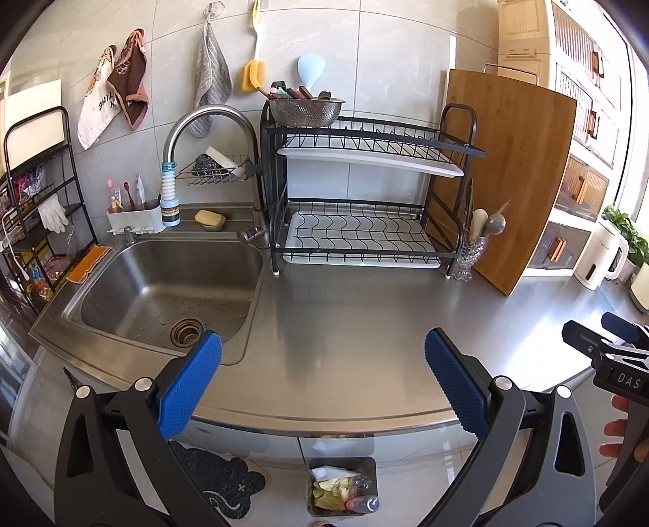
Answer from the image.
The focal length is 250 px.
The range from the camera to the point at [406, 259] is 54.9 cm.
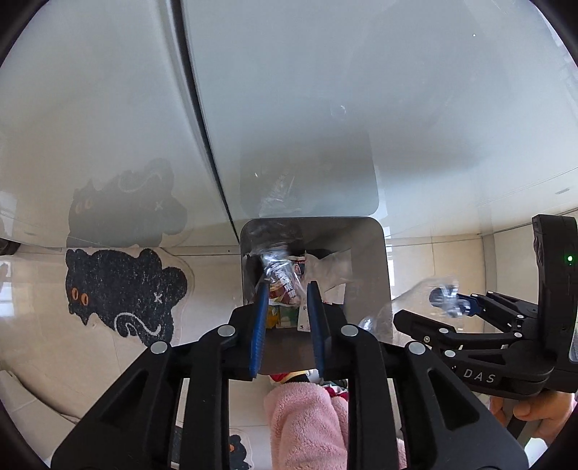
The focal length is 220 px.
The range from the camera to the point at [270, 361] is 26.0 cm.
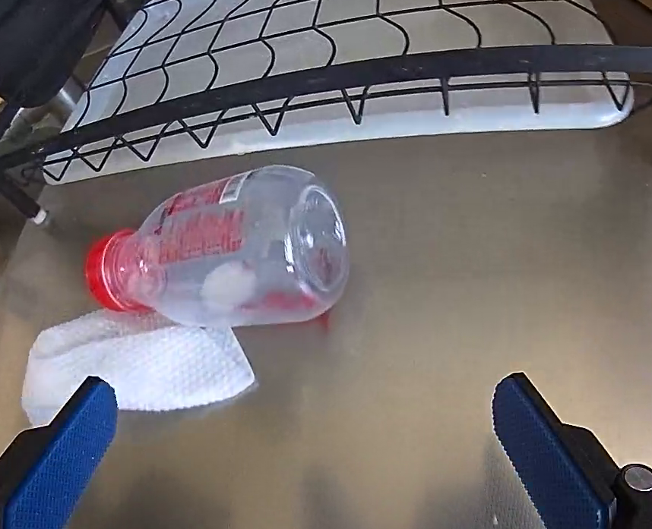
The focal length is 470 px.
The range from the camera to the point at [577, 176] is 19.3 cm.
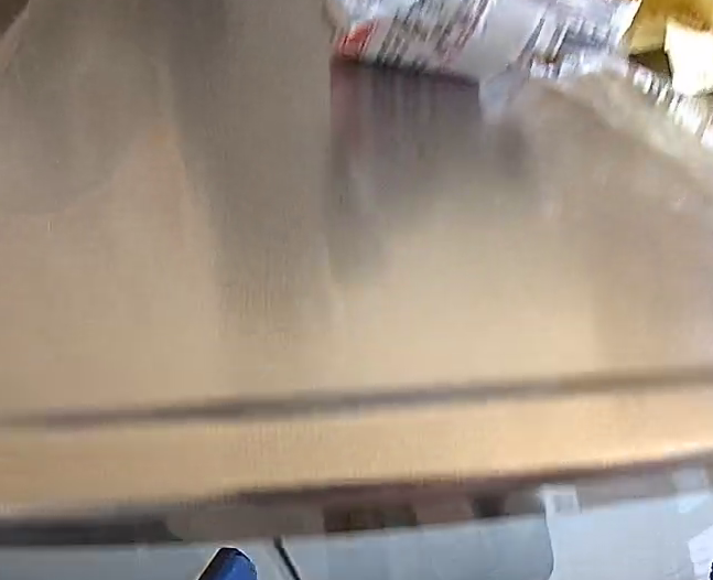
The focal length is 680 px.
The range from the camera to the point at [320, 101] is 19.5 cm.
